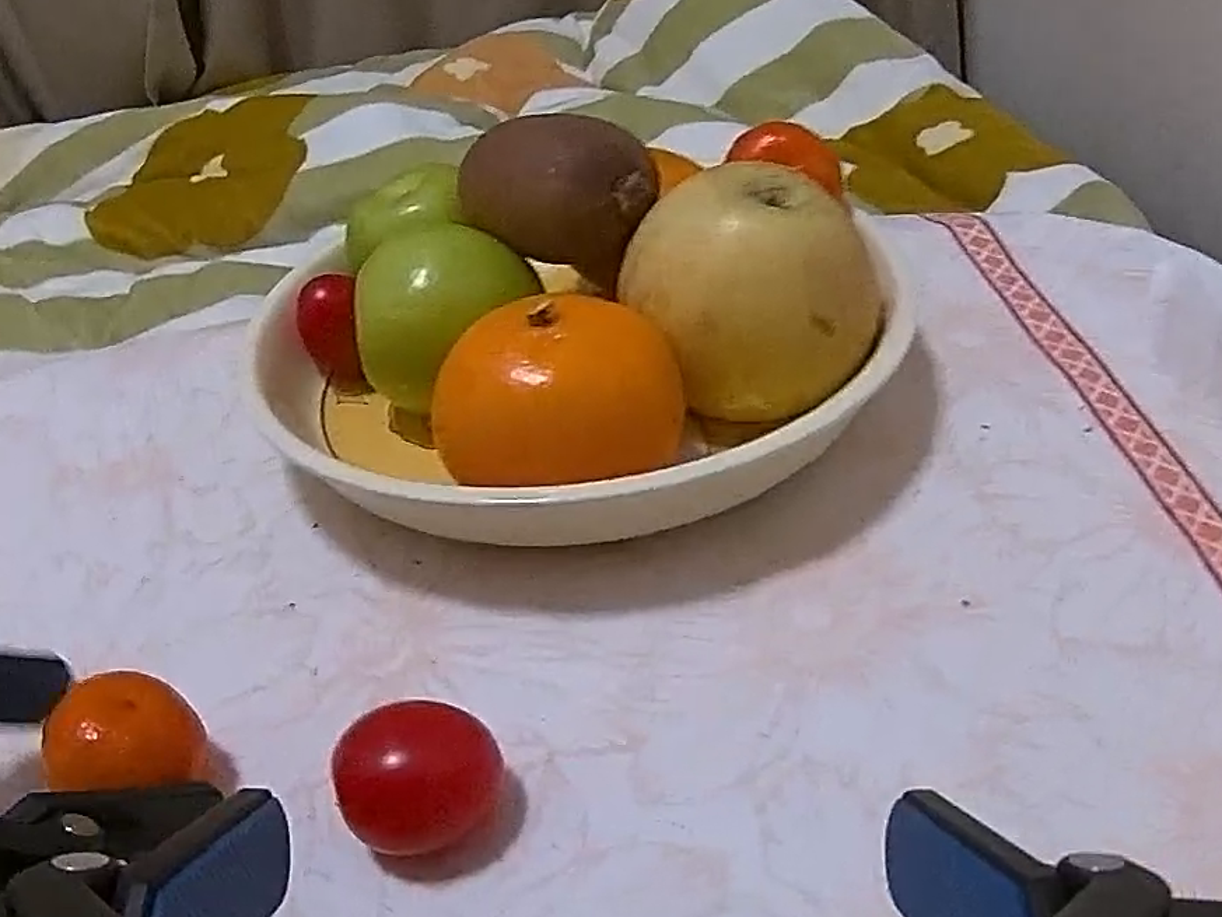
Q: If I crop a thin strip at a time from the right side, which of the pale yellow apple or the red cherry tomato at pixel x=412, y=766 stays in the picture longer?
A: the red cherry tomato
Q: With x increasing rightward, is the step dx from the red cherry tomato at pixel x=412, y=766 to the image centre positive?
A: yes
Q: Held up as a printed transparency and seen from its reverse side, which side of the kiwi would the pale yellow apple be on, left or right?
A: left
